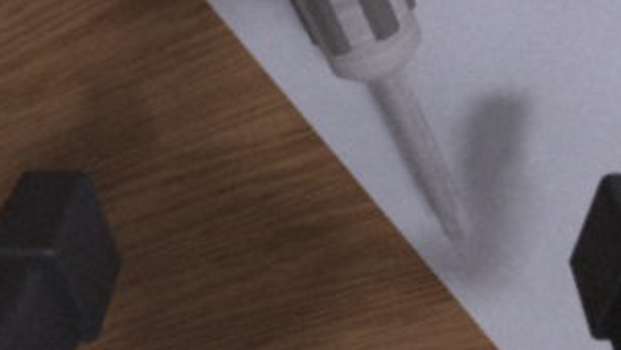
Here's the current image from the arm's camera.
What's the range from the camera to point x=326, y=37? Reply in plain English. -> Estimated at 12.4 cm.
please estimate depth for point x=205, y=76
Reply in plain English. -> About 16.5 cm from the camera.
Depth to point x=617, y=195, please. Reply in plain English. -> The depth is 9.7 cm.
How far is point x=128, y=224 from me, looking through this camera? Reply in plain English. -> About 20.9 cm.
I'd like the distance from the camera to point x=453, y=111. Reply in plain English. -> Close to 15.8 cm.
